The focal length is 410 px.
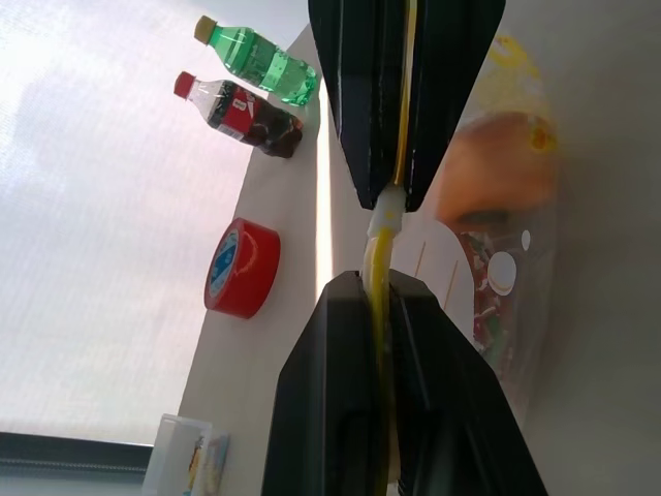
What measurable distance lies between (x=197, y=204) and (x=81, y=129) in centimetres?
25.8

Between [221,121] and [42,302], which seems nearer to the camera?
[221,121]

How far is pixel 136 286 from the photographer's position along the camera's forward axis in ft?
2.66

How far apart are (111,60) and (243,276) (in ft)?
2.05

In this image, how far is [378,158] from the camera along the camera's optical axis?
0.08 meters

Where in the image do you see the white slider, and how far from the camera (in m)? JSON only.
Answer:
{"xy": [387, 212], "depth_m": 0.083}

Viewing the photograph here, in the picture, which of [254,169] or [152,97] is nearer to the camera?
[254,169]

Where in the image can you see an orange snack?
[496, 166]

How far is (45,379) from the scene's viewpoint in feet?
2.34

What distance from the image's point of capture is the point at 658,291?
5.38 inches

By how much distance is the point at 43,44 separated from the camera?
72.8cm

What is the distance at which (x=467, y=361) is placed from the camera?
2.55 inches

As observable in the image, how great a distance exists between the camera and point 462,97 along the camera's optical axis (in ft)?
0.25

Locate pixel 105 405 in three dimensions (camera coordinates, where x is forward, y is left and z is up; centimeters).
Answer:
(75.8, 42.5, -30.2)

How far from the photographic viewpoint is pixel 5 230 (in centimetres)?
69.3

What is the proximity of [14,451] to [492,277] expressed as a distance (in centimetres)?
85.7

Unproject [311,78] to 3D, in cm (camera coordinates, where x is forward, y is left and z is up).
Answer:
(54.6, 2.6, 22.8)

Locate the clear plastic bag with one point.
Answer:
[516, 300]

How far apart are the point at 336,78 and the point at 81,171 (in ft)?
2.74
